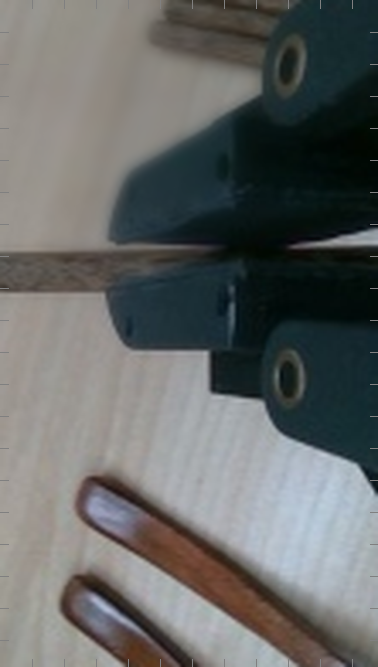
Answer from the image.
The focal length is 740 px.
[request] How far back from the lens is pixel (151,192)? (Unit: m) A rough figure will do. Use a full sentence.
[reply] Pixel (151,192) sits 0.09 m from the camera.
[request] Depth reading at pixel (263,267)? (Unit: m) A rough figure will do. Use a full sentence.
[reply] The distance from the camera to pixel (263,267) is 0.08 m.
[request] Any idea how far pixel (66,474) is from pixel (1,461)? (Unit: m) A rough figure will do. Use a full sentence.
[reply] From pixel (66,474) to pixel (1,461) it is 0.03 m.
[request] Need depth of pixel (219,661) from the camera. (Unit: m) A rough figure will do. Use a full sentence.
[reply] The distance between the lens and pixel (219,661) is 0.21 m.
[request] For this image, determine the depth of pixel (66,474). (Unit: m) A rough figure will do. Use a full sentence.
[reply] The distance between the lens and pixel (66,474) is 0.23 m.
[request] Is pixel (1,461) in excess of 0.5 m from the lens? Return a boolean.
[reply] False
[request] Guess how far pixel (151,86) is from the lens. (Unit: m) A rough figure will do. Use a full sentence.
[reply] The camera is separated from pixel (151,86) by 0.21 m.
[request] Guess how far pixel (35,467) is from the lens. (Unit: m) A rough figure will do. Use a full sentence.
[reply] By my estimate, pixel (35,467) is 0.24 m from the camera.
